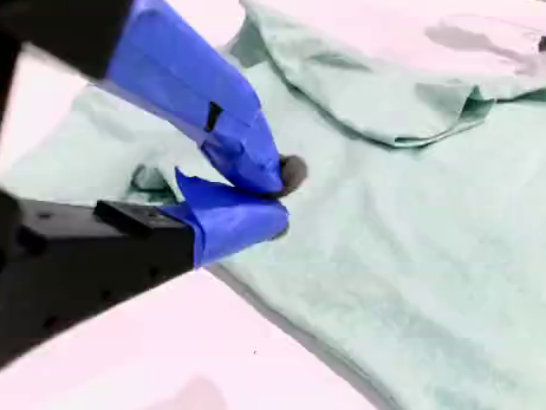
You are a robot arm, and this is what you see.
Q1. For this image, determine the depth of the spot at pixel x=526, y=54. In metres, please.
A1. roughly 0.299 m

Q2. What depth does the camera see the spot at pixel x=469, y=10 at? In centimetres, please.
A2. roughly 36.0 cm

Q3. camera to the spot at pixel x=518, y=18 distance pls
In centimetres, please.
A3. roughly 34.7 cm

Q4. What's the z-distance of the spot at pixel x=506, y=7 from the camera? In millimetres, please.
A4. roughly 365 mm

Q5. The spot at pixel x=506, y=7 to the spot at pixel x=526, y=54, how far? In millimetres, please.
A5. roughly 91 mm

